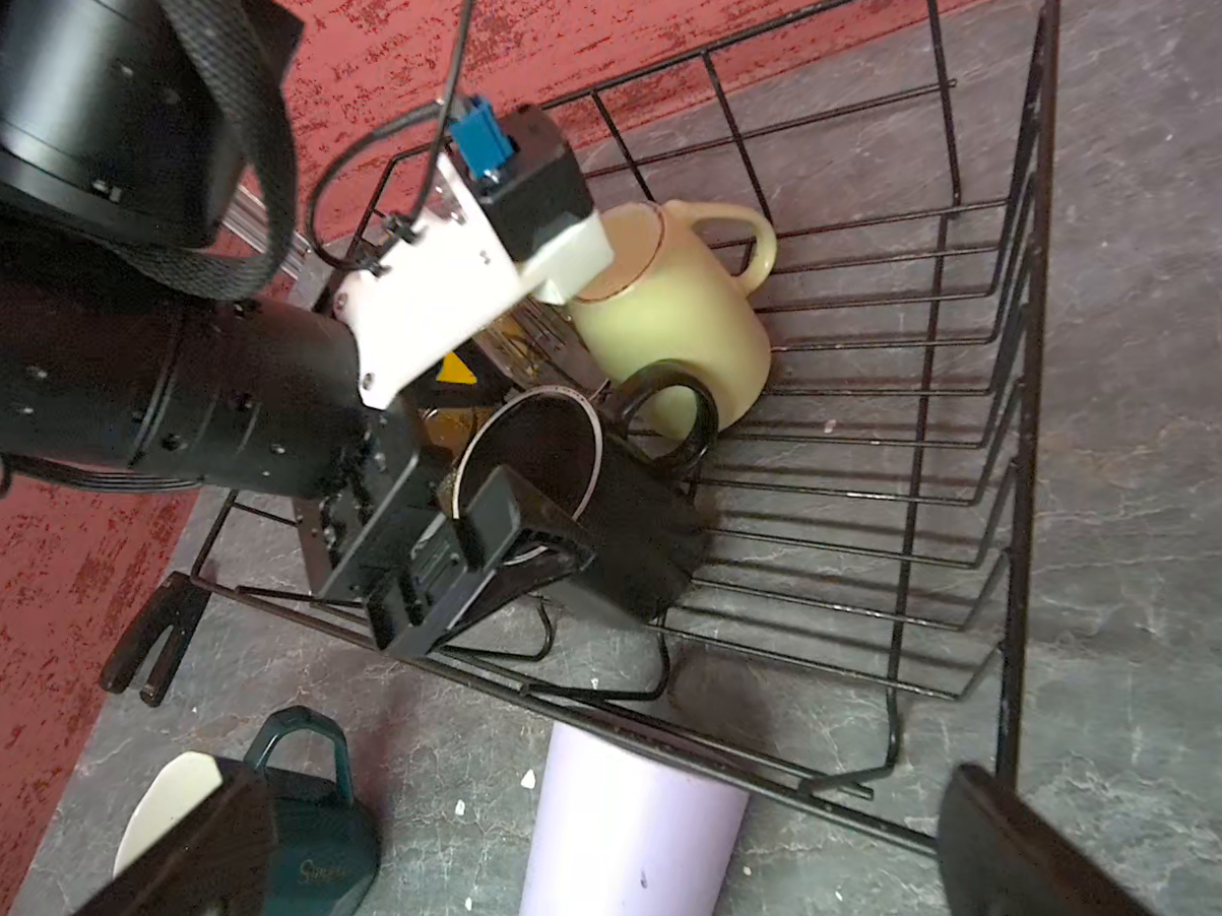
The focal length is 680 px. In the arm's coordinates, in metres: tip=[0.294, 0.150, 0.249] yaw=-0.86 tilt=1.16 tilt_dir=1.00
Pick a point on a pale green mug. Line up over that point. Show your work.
Pale green mug: at (677, 314)
Going straight down, the gripper lands at: (939, 898)
Gap right in the picture: about -0.037 m
Gap up in the picture: about 0.206 m
Picture right, in the arm's axes = (cos(yaw), sin(yaw)) = (cos(-0.86), sin(-0.86)) = (0.652, -0.758)
Picture up, in the arm's axes = (-sin(yaw), cos(yaw)) = (0.758, 0.652)
Move = gap right * picture right + gap up * picture up = -0.037 * (0.652, -0.758) + 0.206 * (0.758, 0.652) = (0.132, 0.162) m
Goal = tip + move = (0.294, 0.150) + (0.132, 0.162) = (0.426, 0.312) m
Length of the move = sqrt(0.132^2 + 0.162^2) = 0.209 m
Lined up to begin with (within 0.02 m)? 0.209 >= 0.02, so no
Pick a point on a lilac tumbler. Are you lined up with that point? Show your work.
Lilac tumbler: at (622, 881)
Going straight down, the gripper lands at: (939, 898)
Gap right in the picture: about -0.095 m
Gap up in the picture: about 0.003 m
Picture right, in the arm's axes = (cos(yaw), sin(yaw)) = (cos(-0.86), sin(-0.86)) = (0.652, -0.758)
Picture up, in the arm's axes = (-sin(yaw), cos(yaw)) = (0.758, 0.652)
Move = gap right * picture right + gap up * picture up = -0.095 * (0.652, -0.758) + 0.003 * (0.758, 0.652) = (-0.060, 0.074) m
Goal = tip + move = (0.294, 0.150) + (-0.060, 0.074) = (0.234, 0.224) m
Length of the move = sqrt((-0.060)^2 + 0.074^2) = 0.095 m
Lined up (within 0.02 m)? 0.095 >= 0.02, so no
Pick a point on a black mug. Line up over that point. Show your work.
Black mug: at (613, 514)
Going straight down, the gripper lands at: (939, 898)
Gap right in the picture: about -0.075 m
Gap up in the picture: about 0.123 m
Picture right, in the arm's axes = (cos(yaw), sin(yaw)) = (cos(-0.86), sin(-0.86)) = (0.652, -0.758)
Picture up, in the arm's axes = (-sin(yaw), cos(yaw)) = (0.758, 0.652)
Move = gap right * picture right + gap up * picture up = -0.075 * (0.652, -0.758) + 0.123 * (0.758, 0.652) = (0.044, 0.137) m
Goal = tip + move = (0.294, 0.150) + (0.044, 0.137) = (0.338, 0.287) m
Length of the move = sqrt(0.044^2 + 0.137^2) = 0.144 m
Lined up to begin with (within 0.02 m)? 0.144 >= 0.02, so no
